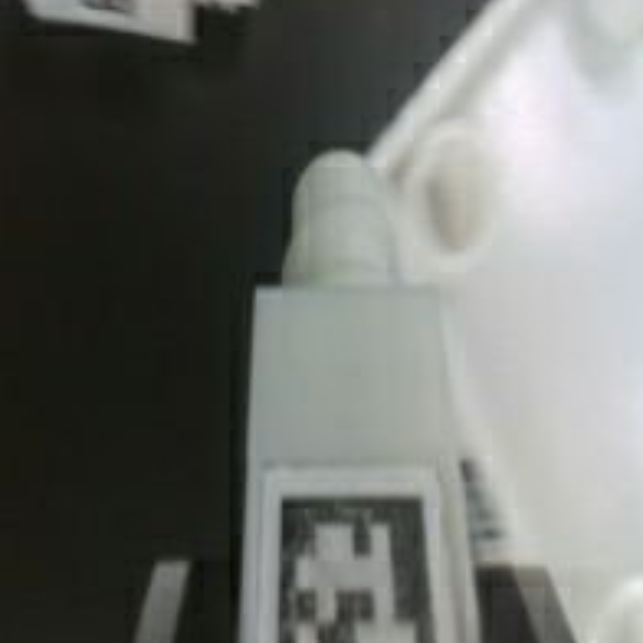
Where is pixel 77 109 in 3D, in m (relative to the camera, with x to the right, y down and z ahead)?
(-0.098, -0.048, 0.207)

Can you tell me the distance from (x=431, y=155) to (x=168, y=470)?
0.129m

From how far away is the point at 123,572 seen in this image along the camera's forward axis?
19.3cm

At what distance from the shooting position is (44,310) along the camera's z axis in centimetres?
19.8

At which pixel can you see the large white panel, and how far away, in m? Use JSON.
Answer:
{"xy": [565, 188], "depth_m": 0.227}

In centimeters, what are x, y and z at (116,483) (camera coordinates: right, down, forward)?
(-7.8, 3.5, 19.7)

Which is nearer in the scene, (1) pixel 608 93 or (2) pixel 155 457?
(2) pixel 155 457

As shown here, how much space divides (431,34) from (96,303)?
0.505 ft

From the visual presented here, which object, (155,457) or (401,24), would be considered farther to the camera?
(401,24)

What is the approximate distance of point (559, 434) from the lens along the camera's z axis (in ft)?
0.702

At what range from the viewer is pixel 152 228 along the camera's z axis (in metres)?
0.208

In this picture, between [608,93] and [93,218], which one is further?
[608,93]

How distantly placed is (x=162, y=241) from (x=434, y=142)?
115mm

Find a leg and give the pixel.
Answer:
(349, 369)

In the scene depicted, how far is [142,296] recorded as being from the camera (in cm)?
20.5

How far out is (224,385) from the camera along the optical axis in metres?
0.205

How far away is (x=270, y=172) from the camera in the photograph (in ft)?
0.710

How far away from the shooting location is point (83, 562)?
0.192 m

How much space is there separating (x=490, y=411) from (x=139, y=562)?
0.141 m
